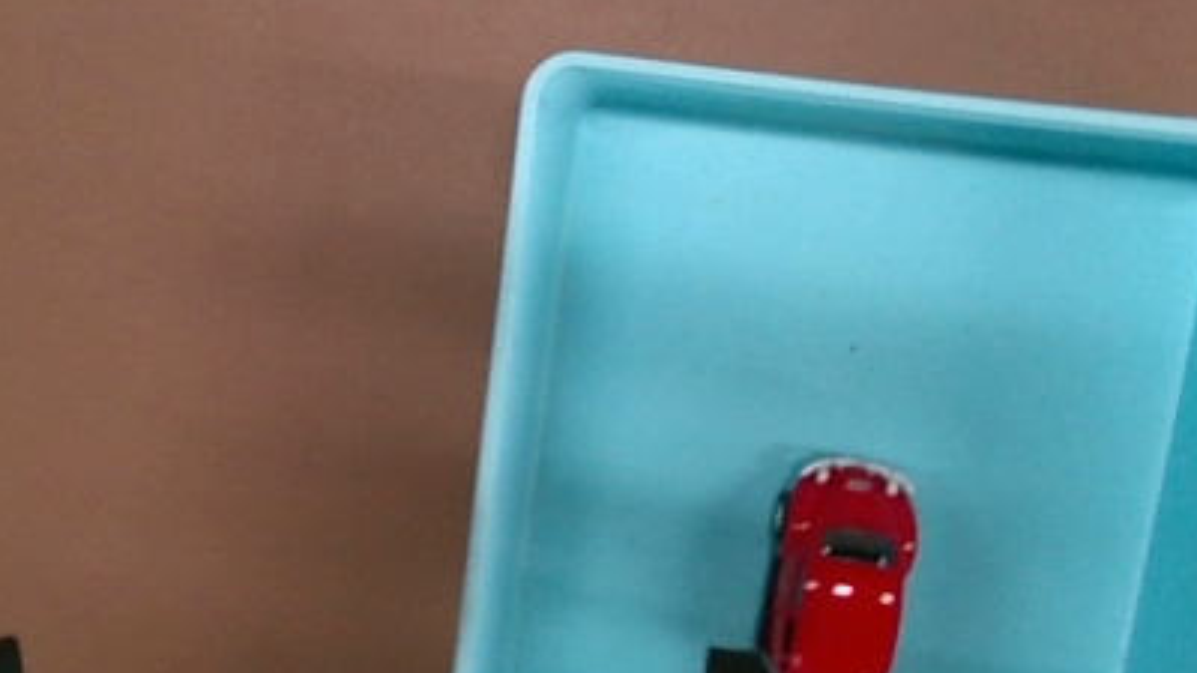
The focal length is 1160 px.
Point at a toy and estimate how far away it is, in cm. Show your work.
Location: (845, 602)
Endpoints: (766, 599), (901, 624)
Span in pixels = √((901 - 766)² + (624 - 599)²) = 137 px
True span ≈ 4.6 cm
Depth = focal length · true span / span in pixels = 1160 · 4.6 / 137 = 38.9 cm
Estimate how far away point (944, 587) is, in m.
0.421
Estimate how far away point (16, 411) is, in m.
0.470
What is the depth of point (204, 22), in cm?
44.0
